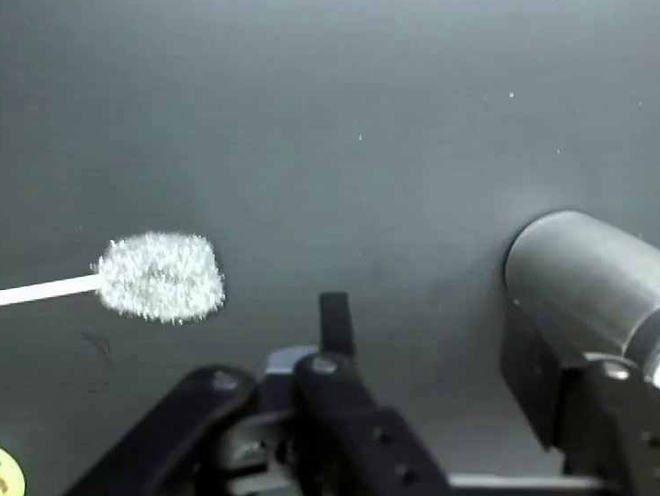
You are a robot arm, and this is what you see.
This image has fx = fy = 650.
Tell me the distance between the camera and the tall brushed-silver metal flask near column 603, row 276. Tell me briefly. Depth: 409 mm.
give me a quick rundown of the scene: Wrist view over a dark, mostly clear surface with a few light specks. A fluffy white head on a thin handle lies on the left, a silver metal cylinder is on the right, and a bit of something yellow shows in the bottom left corner. Black gripper fingers reach in from the bottom edge.
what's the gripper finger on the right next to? the silver metal cylinder
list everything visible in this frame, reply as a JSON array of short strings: ["fluffy white duster-like head on a thin white handle", "silver metal cylinder", "yellow round object, partly cut off", "black gripper fingers", "dark grey surface"]
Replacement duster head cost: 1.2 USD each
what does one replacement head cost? 1.2 USD
